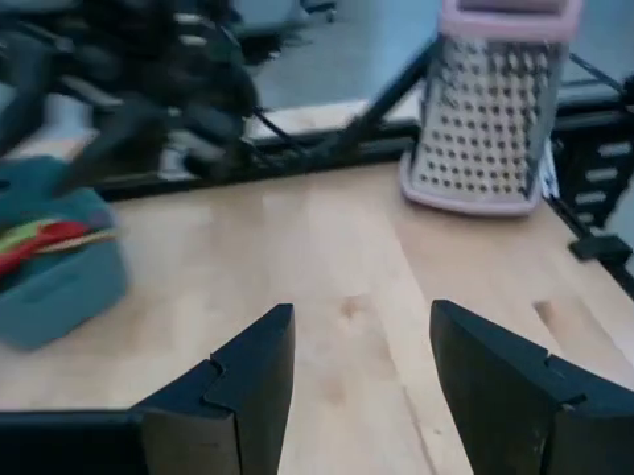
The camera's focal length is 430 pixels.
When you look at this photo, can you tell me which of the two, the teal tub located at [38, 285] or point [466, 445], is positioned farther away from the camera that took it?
The teal tub located at [38, 285].
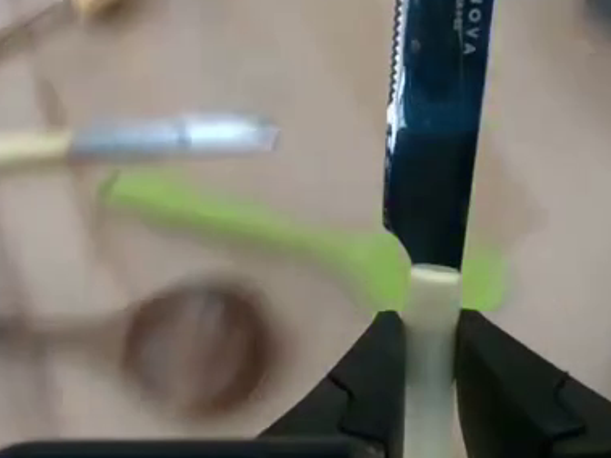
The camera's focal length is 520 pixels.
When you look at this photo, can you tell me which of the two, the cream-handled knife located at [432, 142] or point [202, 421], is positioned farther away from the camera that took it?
Point [202, 421].
